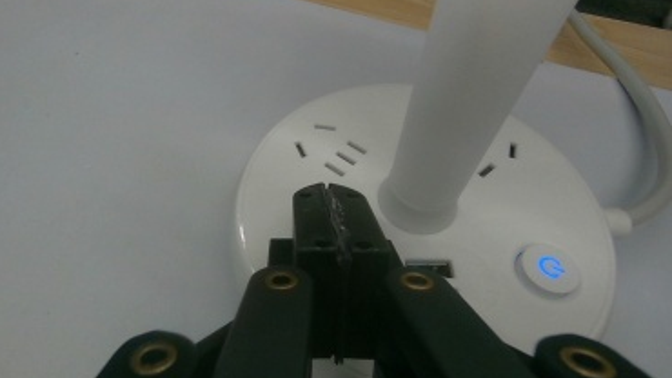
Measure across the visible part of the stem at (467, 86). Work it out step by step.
Real size ≈ 2.1 cm
Endpoints: (422, 60), (510, 111)
Size in pixels = √((510 - 422)² + (111 - 60)²) = 102 px
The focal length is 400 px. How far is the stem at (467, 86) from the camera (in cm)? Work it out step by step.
Distance from the camera = focal length · real size / size in pixels = 400 · 2.1 / 102 = 8.2 cm
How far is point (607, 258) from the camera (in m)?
0.113
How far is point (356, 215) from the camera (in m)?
0.089
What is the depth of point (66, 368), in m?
0.127
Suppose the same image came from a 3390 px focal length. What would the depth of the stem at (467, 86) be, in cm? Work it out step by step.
Distance from the camera = focal length · real size / size in pixels = 3390 · 2.1 / 102 = 69.8 cm
